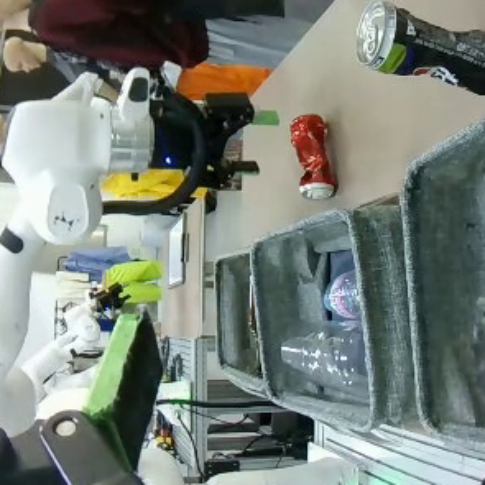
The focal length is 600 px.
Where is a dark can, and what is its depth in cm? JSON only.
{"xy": [400, 45], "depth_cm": 44.8}
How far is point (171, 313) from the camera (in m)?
2.894
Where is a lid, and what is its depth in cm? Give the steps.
Position in the image: (377, 22)
Endpoints: (371, 64), (379, 2)
Size in the image = sqrt((379 - 371)**2 + (64 - 2)**2) = 63 px
Real size ~ 5.0 cm
Distance = focal length * real size / size in the image = 600 * 5.0 / 63 = 47.6 cm
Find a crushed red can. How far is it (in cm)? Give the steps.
Position in the image: (319, 184)
Endpoints: (306, 116), (320, 198)
Size in the image = sqrt((320 - 306)**2 + (198 - 116)**2) = 83 px
Real size ~ 12.3 cm
Distance = focal length * real size / size in the image = 600 * 12.3 / 83 = 88.9 cm
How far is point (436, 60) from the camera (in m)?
0.466
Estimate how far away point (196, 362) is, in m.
2.307
